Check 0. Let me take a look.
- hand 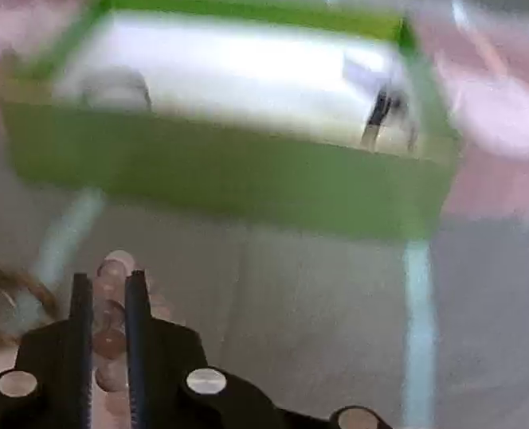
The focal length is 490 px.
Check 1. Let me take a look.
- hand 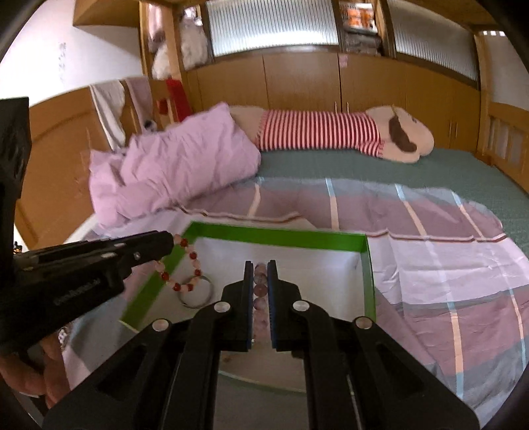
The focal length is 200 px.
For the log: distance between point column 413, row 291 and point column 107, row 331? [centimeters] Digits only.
48.8
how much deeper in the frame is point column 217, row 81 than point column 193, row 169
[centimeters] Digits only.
40.2
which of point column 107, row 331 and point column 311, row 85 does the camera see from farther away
point column 311, row 85
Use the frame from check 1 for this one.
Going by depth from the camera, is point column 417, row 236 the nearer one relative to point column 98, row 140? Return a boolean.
True
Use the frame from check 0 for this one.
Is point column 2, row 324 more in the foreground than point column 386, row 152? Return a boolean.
True
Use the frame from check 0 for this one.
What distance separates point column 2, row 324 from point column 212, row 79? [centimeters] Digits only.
27.3
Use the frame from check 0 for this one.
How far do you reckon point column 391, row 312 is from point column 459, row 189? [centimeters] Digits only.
12.5
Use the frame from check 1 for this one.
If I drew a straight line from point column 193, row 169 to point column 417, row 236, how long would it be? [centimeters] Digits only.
55.7
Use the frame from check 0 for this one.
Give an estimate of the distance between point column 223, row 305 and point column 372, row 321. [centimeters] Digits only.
8.1
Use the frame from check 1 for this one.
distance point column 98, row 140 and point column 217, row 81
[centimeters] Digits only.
70.9
